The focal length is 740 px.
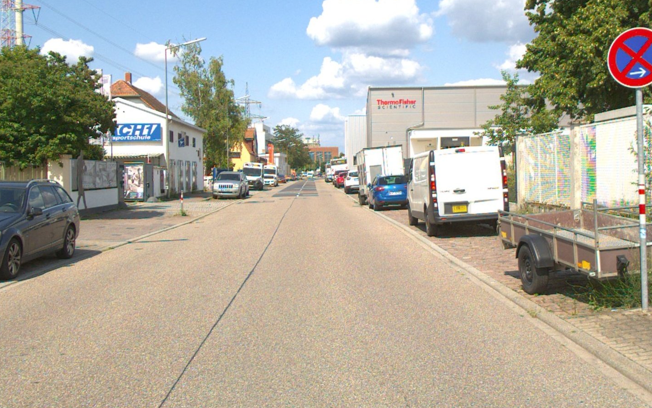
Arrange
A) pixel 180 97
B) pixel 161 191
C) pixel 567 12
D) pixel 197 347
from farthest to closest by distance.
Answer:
pixel 180 97 → pixel 161 191 → pixel 567 12 → pixel 197 347

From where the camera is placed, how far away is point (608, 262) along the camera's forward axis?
7.97 meters

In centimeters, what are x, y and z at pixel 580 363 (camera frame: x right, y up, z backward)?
(210, -125, -615)

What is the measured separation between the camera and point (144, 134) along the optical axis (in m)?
43.2

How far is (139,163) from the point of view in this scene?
39489 mm

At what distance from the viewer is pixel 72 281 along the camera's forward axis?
36.4 ft

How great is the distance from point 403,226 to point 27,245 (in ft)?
36.8

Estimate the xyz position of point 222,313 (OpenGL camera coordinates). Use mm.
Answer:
(-1121, -1126, -8039)

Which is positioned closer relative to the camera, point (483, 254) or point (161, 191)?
point (483, 254)

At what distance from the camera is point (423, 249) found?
15.0m

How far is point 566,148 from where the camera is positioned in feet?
63.0

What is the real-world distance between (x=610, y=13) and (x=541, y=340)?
72.0ft

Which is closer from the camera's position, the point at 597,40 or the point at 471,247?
the point at 471,247

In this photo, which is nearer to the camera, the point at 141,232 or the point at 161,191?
the point at 141,232

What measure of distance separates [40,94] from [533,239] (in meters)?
19.4

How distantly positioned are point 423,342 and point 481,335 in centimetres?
65

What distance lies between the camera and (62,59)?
85.9ft

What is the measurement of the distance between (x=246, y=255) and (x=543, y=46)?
1976cm

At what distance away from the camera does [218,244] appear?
16273mm

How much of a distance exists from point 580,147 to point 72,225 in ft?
39.2

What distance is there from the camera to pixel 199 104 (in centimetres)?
6614

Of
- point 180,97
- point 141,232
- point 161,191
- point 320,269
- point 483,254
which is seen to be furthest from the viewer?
point 180,97

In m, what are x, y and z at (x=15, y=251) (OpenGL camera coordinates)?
(-4.79, -0.70, -11.38)
